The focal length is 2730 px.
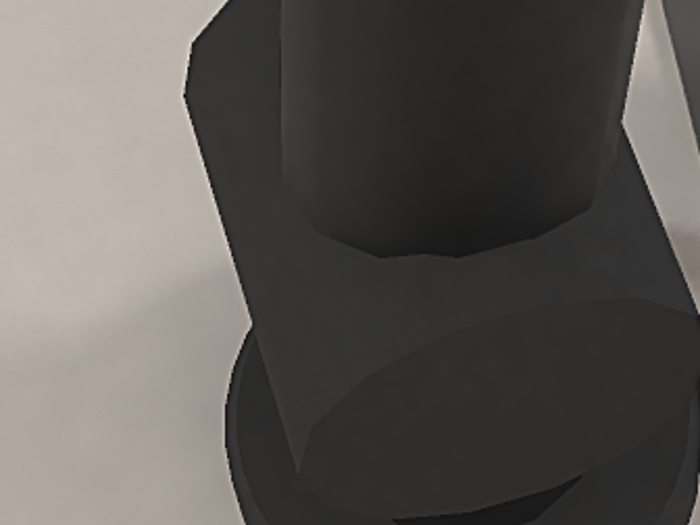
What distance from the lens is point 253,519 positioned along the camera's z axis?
0.81m

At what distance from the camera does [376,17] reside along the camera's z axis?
578 millimetres

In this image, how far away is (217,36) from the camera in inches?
28.14

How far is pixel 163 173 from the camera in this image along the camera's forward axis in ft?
2.99

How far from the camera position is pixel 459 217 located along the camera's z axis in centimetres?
63.8

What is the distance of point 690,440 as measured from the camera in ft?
2.66
